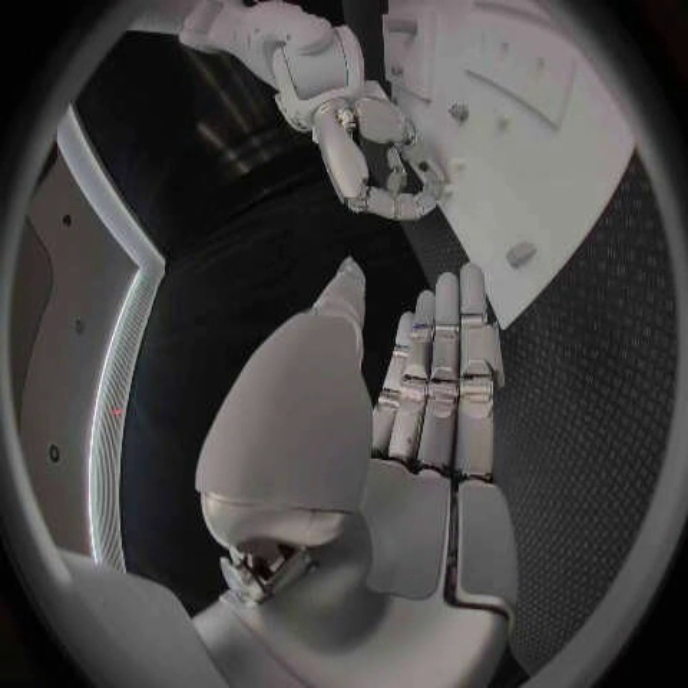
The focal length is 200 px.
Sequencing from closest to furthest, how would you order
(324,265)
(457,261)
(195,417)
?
(457,261) < (195,417) < (324,265)

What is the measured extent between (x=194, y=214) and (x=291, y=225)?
112.9cm

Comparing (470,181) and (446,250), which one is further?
(446,250)

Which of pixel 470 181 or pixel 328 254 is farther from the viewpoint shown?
pixel 328 254

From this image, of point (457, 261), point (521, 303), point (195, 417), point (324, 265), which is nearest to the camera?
point (521, 303)

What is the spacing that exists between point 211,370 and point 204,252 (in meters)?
1.135

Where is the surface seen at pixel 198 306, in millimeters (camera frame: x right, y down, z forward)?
(-1013, -194, 1089)

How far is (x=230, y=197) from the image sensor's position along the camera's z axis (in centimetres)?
141.6

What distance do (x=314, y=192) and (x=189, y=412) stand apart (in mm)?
1524

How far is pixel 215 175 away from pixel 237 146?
0.941 feet

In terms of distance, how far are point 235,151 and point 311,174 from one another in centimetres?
68.0

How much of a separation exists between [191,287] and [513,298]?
5.847 feet

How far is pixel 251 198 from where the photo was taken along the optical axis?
1.503 metres

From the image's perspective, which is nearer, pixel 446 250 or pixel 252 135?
pixel 446 250

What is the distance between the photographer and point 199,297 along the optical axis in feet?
3.701

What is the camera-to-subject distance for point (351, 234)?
3.581 feet

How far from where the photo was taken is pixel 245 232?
136.8 cm

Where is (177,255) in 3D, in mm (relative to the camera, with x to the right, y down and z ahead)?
(-1819, -731, 1528)

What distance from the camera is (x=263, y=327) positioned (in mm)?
891

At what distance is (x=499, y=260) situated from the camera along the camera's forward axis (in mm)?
169

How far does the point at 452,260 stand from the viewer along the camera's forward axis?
0.257 m

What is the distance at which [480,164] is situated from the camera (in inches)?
5.79

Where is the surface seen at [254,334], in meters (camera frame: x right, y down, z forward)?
(-0.452, -0.028, 0.882)
